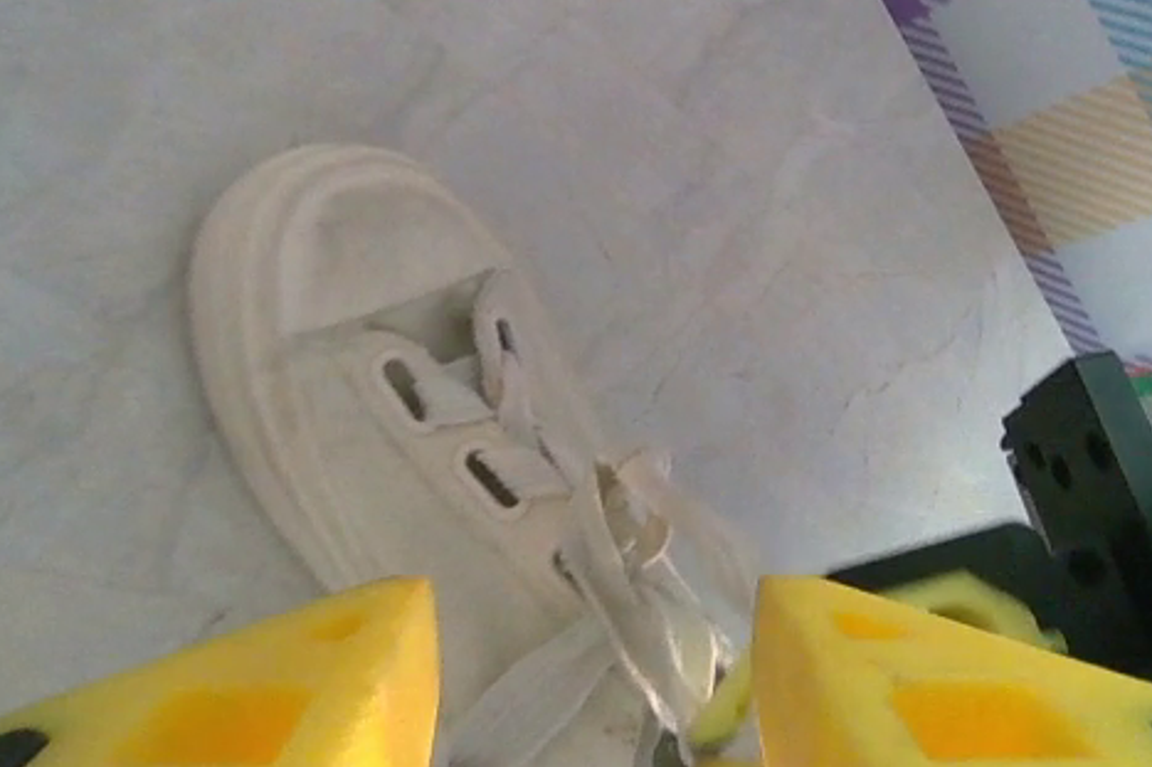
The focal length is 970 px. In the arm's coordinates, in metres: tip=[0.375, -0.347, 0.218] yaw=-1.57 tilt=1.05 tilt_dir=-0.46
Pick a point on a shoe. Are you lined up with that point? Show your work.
Shoe: at (413, 432)
Where the gripper would land if it went straight down: (102, 677)
Gap right in the image ≈ 0.052 m
Gap up in the image ≈ 0.057 m
Image right, in the arm's axes = (cos(yaw), sin(yaw)) = (cos(-1.57), sin(-1.57)) = (0.001, -1.000)
Image up, in the arm's axes = (-sin(yaw), cos(yaw)) = (1.000, 0.001)
Move = gap right * image right + gap up * image up = 0.052 * (0.001, -1.000) + 0.057 * (1.000, 0.001) = (0.057, -0.052) m
New position = tip + move = (0.375, -0.347) + (0.057, -0.052) = (0.432, -0.399) m
Distance to move = sqrt(0.057^2 + (-0.052)^2) = 0.077 m
Lined up (within 0.02 m)? 0.077 >= 0.02, so no
